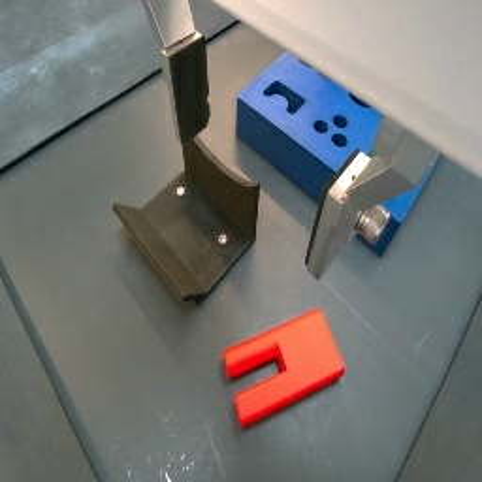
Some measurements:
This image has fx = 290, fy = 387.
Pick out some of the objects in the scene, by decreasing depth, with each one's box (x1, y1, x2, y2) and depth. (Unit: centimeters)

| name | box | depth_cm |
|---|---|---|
| blue block with holes | [237, 53, 427, 256] | 36.3 |
| black plastic holder | [113, 137, 260, 301] | 34.7 |
| red U-shaped block | [222, 309, 345, 427] | 26.6 |

